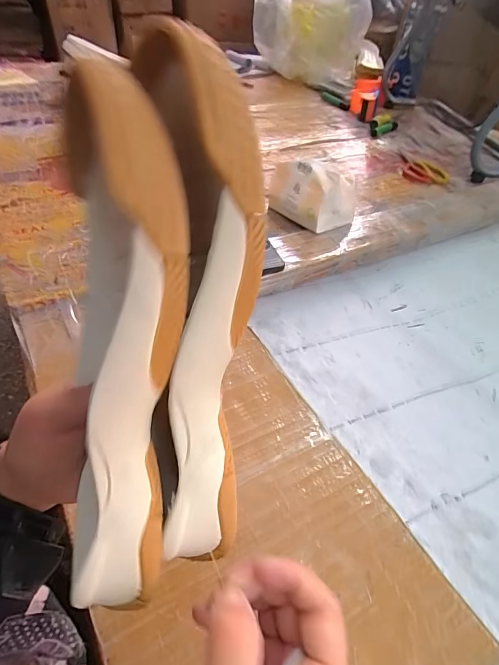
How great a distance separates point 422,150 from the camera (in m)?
1.01

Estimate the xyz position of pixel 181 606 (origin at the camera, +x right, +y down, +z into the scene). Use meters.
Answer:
(-0.053, 0.214, 0.282)

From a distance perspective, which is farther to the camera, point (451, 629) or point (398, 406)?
point (398, 406)

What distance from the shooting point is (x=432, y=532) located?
355 mm

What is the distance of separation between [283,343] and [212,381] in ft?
1.29

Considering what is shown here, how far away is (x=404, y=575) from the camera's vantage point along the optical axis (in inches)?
11.82

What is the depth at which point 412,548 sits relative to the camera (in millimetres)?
316

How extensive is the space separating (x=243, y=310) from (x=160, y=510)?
9.6cm

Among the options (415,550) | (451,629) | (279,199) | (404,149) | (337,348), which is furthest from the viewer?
(404,149)

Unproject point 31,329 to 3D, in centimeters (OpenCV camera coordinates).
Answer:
(-28.0, -0.3, 49.3)

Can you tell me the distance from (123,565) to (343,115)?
1.34 meters

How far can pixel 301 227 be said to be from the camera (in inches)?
26.53

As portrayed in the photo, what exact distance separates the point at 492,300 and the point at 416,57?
969mm

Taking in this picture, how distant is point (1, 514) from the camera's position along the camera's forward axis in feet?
0.71

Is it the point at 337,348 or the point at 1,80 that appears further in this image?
the point at 1,80

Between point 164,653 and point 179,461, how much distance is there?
0.688 ft

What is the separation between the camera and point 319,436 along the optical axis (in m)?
0.39

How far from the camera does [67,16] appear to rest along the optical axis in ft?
6.56

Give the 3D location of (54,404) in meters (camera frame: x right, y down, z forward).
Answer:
(-0.098, 0.037, 0.192)

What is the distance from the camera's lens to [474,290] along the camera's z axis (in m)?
0.65

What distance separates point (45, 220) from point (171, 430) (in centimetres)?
63.7

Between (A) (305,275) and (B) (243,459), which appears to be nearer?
(B) (243,459)

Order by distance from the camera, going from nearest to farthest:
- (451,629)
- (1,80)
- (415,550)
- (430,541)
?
(451,629)
(415,550)
(430,541)
(1,80)
